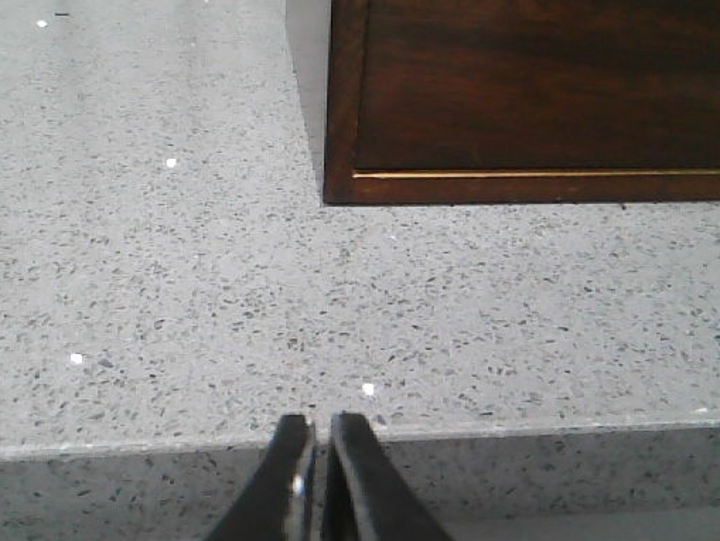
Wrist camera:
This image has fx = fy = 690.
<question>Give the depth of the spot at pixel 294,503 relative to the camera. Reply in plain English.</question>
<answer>Estimated at 0.080 m.</answer>
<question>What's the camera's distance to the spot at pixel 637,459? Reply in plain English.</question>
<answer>Its depth is about 0.197 m.</answer>
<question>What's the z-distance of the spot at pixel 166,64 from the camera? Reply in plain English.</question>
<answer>The spot at pixel 166,64 sits about 0.411 m away.</answer>
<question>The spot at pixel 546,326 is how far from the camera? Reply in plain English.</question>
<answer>About 0.223 m from the camera.</answer>
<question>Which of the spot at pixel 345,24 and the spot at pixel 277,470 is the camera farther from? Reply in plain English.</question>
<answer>Looks like the spot at pixel 345,24.</answer>
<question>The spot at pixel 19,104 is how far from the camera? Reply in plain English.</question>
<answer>0.349 m from the camera.</answer>
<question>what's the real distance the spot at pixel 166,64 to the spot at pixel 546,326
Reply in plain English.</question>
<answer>Approximately 0.293 m.</answer>
